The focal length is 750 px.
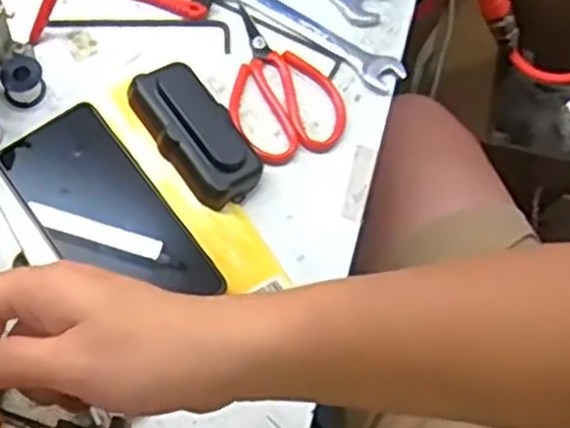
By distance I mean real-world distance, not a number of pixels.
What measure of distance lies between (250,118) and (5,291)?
0.265 m

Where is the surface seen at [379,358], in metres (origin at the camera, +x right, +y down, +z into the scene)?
(0.039, 0.062, 0.345)

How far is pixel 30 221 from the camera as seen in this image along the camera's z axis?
48.2cm

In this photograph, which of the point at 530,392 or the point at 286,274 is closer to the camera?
the point at 530,392

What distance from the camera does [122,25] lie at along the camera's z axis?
0.555m

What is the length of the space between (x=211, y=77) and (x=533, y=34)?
2.502 ft

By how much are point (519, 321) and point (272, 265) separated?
0.185 meters

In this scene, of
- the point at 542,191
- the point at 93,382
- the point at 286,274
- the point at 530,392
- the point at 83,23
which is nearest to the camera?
the point at 93,382

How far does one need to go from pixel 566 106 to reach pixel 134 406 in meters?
0.947

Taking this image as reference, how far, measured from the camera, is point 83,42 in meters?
0.540

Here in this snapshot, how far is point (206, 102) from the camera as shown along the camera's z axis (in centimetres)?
51.3

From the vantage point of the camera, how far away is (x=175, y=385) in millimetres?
301

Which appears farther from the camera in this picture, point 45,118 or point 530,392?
point 45,118

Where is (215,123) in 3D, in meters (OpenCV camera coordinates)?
(-0.047, -0.061, 0.505)

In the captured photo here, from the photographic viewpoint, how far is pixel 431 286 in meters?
0.352

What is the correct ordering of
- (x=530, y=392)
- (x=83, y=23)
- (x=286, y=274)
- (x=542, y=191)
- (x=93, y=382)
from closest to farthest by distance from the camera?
(x=93, y=382)
(x=530, y=392)
(x=286, y=274)
(x=83, y=23)
(x=542, y=191)

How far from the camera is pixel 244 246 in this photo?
49.8 centimetres

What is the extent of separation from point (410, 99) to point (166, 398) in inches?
18.47

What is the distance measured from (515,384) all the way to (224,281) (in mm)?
189

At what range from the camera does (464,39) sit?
97.7cm

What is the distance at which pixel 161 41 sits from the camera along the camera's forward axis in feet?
1.801

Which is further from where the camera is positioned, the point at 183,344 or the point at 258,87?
the point at 258,87

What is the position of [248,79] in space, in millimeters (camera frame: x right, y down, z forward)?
(-28, -97, 548)
